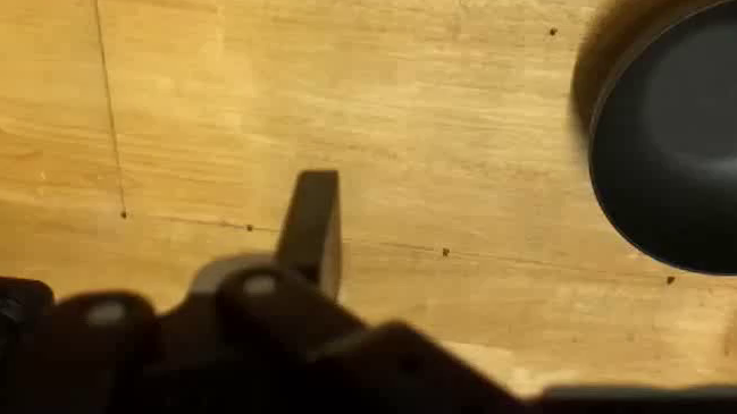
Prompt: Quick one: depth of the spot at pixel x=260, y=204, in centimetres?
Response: 55 cm

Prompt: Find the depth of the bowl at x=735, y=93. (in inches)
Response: 18 in

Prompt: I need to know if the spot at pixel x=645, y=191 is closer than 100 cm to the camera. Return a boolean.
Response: True

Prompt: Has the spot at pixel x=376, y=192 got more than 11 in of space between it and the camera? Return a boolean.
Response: True

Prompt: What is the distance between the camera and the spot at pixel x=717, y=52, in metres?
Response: 0.45 m

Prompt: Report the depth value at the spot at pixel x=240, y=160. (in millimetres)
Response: 535 mm

